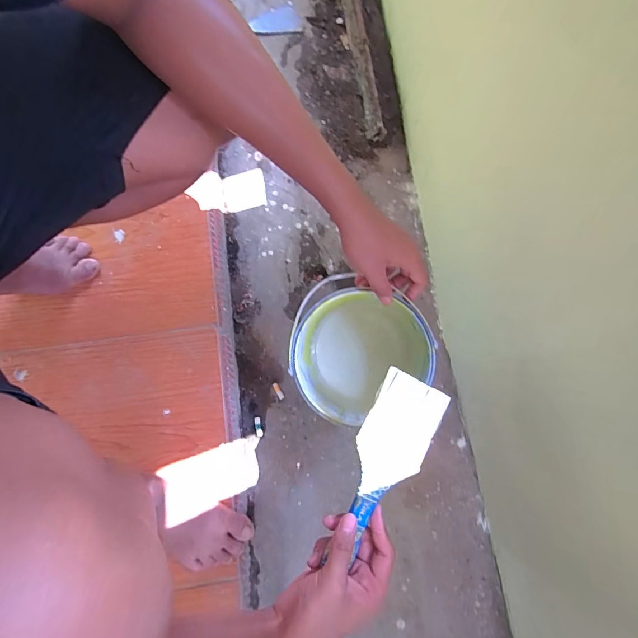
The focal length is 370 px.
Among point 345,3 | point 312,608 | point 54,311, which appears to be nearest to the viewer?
point 312,608

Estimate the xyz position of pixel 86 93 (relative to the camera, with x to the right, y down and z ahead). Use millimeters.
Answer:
(-212, -206, 340)

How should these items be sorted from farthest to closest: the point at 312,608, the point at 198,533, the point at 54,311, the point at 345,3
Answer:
the point at 345,3, the point at 54,311, the point at 198,533, the point at 312,608

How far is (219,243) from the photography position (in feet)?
2.224

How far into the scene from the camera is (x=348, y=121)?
0.760m

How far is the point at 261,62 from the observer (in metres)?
0.329

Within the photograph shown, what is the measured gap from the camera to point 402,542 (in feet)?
1.946

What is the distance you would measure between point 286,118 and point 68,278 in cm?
48.2

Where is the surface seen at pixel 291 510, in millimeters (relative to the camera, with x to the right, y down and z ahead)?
(-45, 314, 612)

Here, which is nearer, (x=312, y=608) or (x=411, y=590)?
(x=312, y=608)

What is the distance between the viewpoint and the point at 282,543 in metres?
0.598

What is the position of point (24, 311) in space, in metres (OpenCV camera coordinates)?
(-0.501, -0.013, 0.633)

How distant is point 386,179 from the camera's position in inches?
29.43

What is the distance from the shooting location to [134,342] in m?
0.632

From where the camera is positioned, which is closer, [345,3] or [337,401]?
[337,401]

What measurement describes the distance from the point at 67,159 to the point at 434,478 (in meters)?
0.656

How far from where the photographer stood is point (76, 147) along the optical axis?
355mm

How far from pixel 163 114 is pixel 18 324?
19.20 inches

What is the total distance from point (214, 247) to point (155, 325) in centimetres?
17.1

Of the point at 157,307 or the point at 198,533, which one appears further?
the point at 157,307

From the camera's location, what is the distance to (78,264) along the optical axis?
2.074ft

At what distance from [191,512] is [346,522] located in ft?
1.003

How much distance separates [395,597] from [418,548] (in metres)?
0.078
